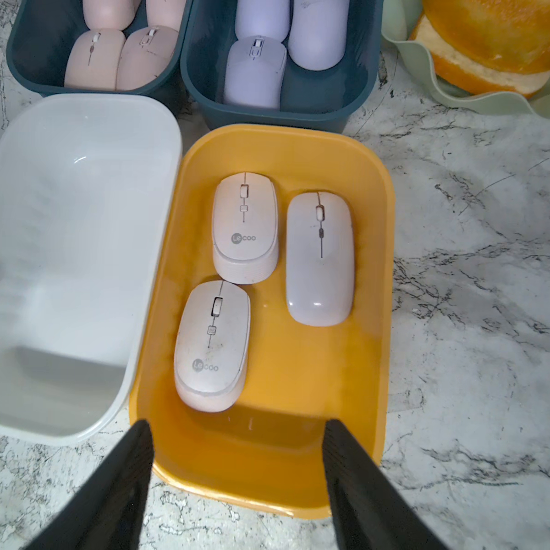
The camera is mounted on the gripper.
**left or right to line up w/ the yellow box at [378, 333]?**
right

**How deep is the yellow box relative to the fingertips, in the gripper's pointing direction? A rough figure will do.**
About 0.10 metres along the axis.

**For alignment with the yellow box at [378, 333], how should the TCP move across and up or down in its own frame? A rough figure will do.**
The gripper should go 0.09 metres right and 0.04 metres down.

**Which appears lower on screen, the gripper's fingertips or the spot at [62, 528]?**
The spot at [62, 528] is lower in the image.

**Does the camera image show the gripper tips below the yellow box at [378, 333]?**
Yes.

